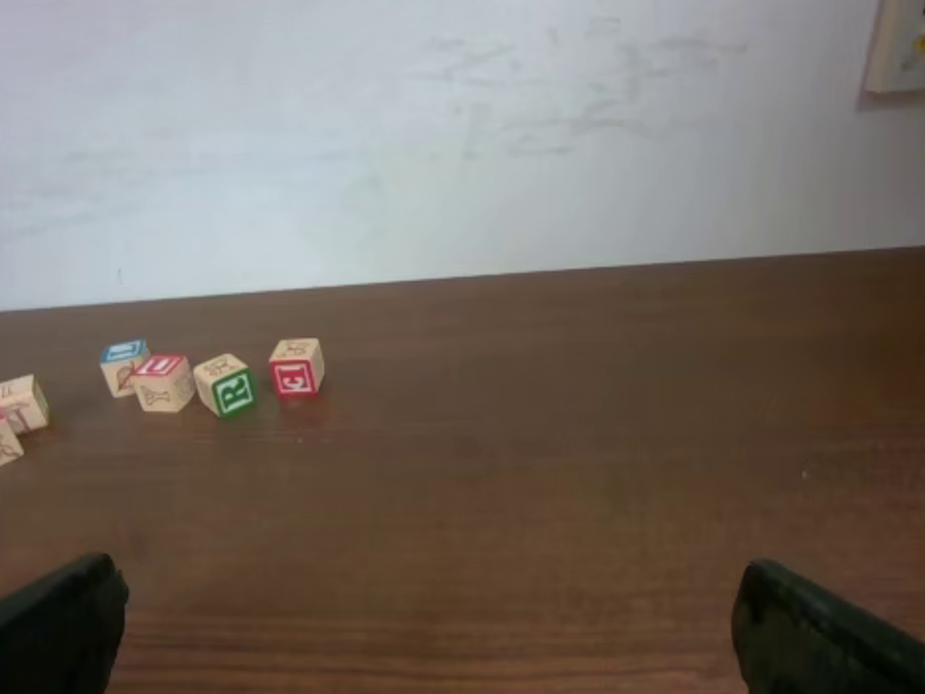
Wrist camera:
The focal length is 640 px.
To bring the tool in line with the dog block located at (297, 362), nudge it left.
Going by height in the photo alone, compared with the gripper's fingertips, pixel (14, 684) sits lower.
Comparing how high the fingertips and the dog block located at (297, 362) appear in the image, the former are lower.
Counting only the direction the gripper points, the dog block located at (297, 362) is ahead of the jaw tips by 34 centimeters.
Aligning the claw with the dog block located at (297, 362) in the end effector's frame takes 9 centimeters to the left and 12 centimeters down.
